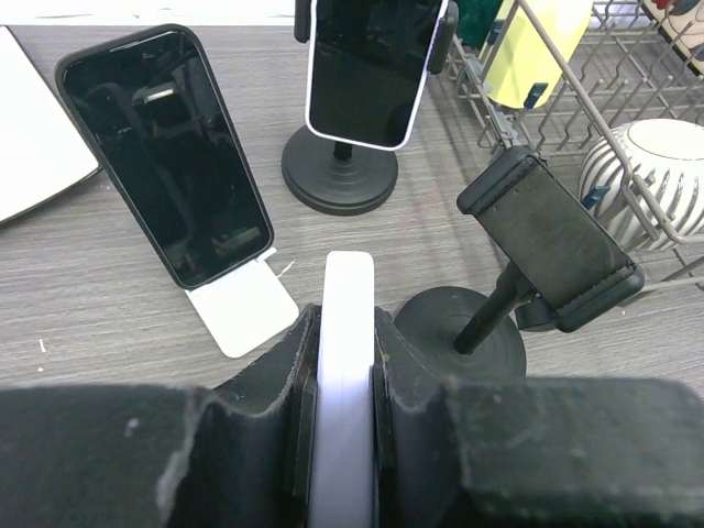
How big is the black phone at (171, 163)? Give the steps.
Physical size ≈ 14.7 cm
Edge pixels: (117, 39), (220, 275)
Size in the image = sqrt((220 - 117)^2 + (275 - 39)^2) = 257 px
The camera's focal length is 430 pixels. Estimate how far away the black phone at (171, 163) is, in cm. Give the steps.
Depth = focal length * physical size / size in the image = 430 * 14.7 / 257 = 24.6 cm
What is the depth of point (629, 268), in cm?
15.3
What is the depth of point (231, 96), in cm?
45.1
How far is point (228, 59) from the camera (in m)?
0.475
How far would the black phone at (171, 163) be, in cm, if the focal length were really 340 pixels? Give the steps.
Depth = focal length * physical size / size in the image = 340 * 14.7 / 257 = 19.4 cm
